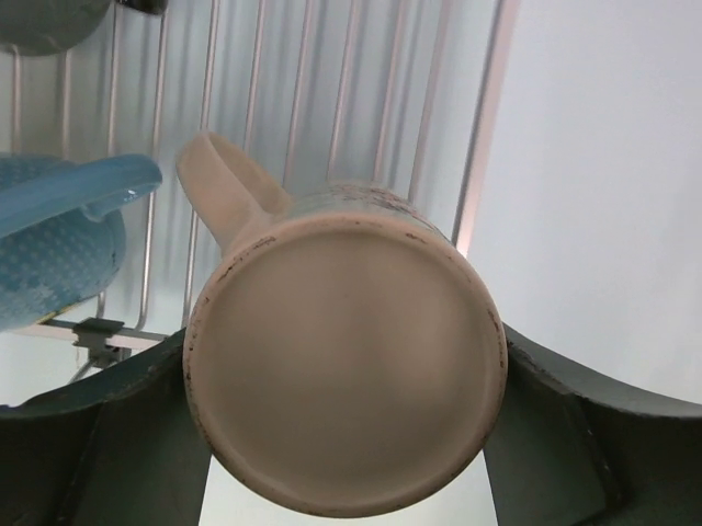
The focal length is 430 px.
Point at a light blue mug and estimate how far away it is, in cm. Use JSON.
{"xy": [61, 225], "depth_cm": 18.1}
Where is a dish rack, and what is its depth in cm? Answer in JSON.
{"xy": [332, 90], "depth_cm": 26.4}
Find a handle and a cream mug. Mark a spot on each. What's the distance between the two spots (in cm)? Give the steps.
Handle: at (235, 196), depth: about 14.9 cm
Cream mug: at (344, 356), depth: about 9.9 cm
Difference in the image plane: about 6.0 cm
Depth difference = 14.9 - 9.9 = 5.0 cm
Total distance = sqrt(difference in the image plane^2 + depth difference^2) = sqrt(6.0^2 + 5.0^2) = 7.8 cm
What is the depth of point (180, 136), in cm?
26.0
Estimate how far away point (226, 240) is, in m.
0.143
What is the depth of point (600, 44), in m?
0.272
